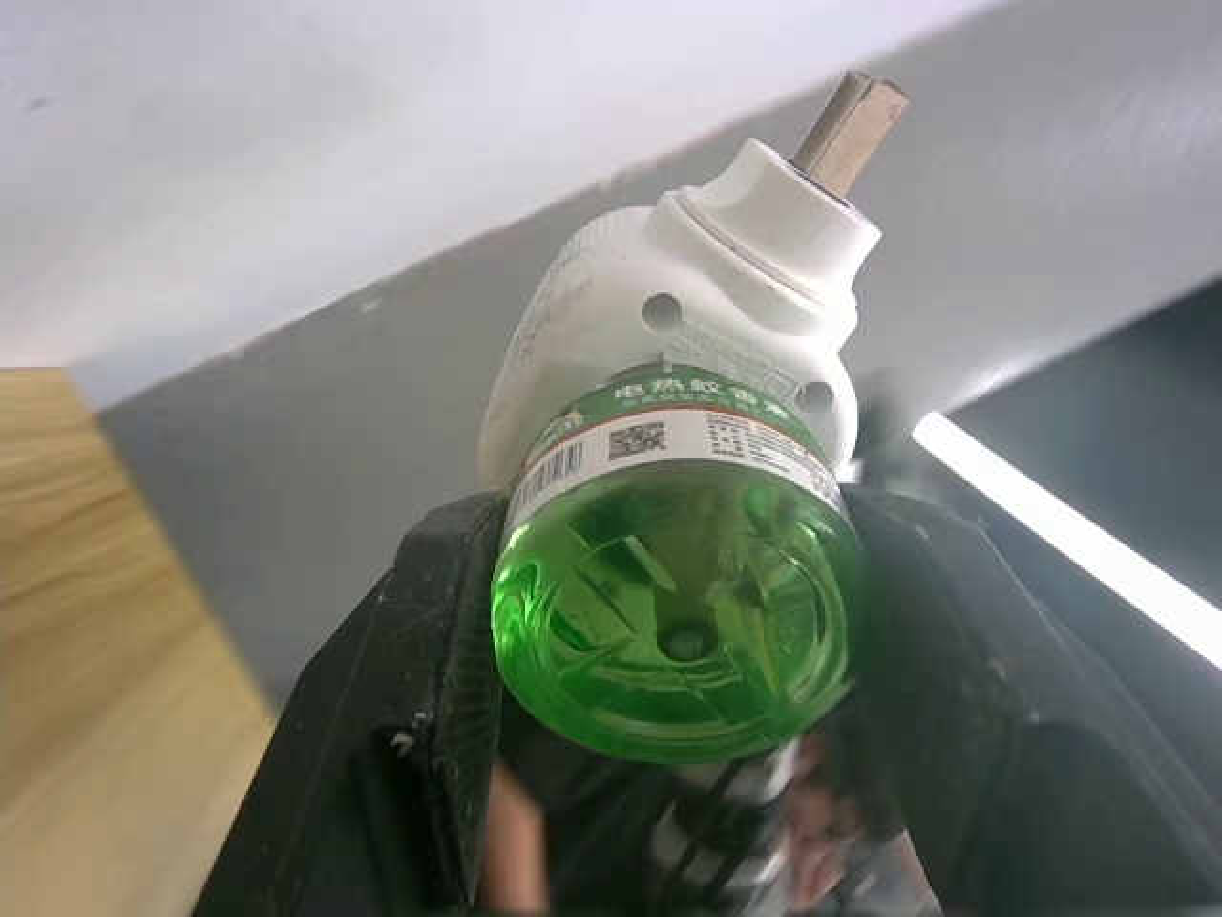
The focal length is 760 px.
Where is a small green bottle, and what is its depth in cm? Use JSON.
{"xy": [676, 581], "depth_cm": 7.8}
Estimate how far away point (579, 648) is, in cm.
8.2
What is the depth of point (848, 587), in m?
0.08
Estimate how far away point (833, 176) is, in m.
0.10
